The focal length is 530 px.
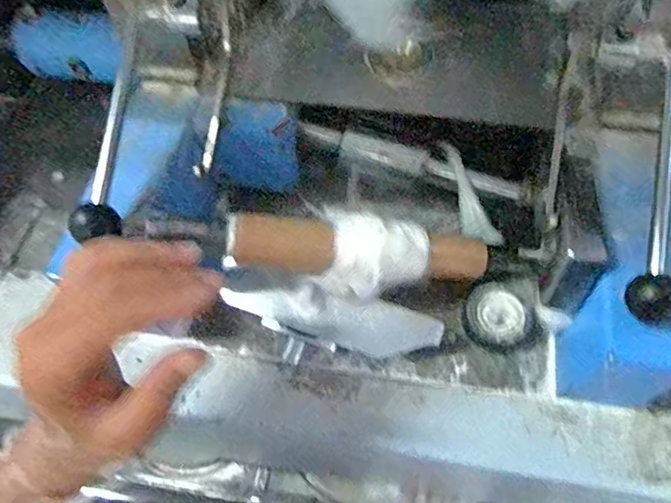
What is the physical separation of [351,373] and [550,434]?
144 millimetres

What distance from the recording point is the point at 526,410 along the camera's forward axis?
0.367 metres

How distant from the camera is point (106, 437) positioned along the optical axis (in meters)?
0.247

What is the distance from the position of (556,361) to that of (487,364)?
0.053 metres

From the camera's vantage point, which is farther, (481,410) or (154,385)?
(481,410)

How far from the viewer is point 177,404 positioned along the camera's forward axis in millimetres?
384

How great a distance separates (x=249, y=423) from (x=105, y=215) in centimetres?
17.1

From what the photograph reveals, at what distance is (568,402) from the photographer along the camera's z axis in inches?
14.48

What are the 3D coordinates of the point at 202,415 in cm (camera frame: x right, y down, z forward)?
(-9.5, 11.7, 38.2)

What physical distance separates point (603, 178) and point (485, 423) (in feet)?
0.611

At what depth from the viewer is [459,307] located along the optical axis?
392 millimetres

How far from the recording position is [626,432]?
35.6 cm

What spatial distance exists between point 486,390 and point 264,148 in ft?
0.800

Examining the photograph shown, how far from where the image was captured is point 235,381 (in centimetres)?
39.2

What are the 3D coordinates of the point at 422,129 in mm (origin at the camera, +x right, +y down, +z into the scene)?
(69, -96, 416)

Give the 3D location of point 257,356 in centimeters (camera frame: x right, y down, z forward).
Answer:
(-5.8, 7.9, 40.0)

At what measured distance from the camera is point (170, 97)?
1.297 ft

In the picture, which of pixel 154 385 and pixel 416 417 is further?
pixel 416 417

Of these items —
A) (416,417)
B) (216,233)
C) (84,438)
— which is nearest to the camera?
(84,438)

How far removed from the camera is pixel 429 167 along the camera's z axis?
43.3 cm

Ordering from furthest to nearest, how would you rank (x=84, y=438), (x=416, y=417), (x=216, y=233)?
(x=416, y=417), (x=216, y=233), (x=84, y=438)

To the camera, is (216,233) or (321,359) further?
(321,359)

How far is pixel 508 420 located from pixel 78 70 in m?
0.481
